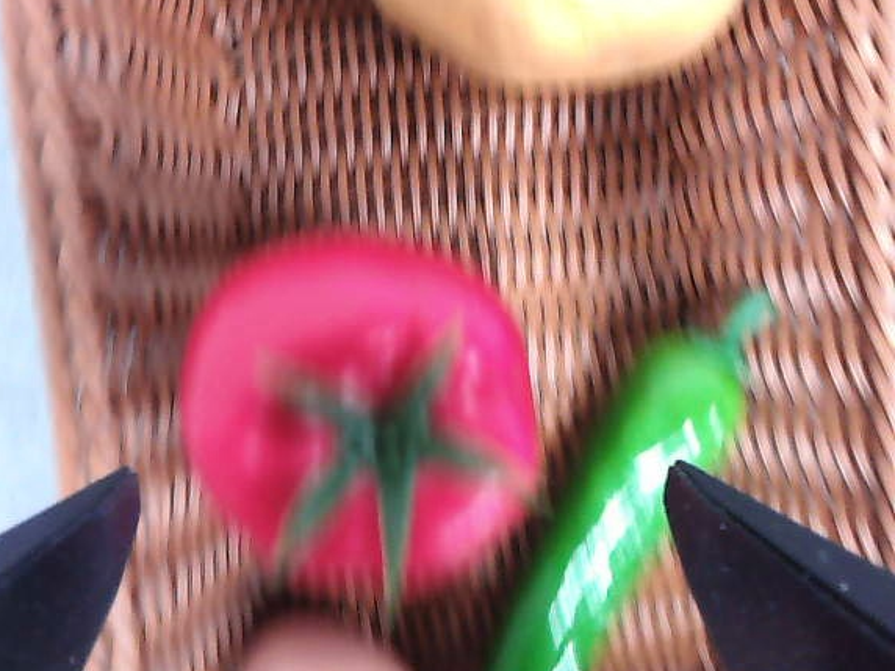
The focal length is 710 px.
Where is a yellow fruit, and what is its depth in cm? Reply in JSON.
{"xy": [559, 0], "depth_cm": 15.7}
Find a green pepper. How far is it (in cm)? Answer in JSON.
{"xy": [629, 509], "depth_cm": 18.6}
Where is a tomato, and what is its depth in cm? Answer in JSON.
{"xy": [363, 415], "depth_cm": 14.4}
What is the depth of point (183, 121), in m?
0.193
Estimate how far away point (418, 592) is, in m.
0.215
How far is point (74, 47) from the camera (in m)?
0.162
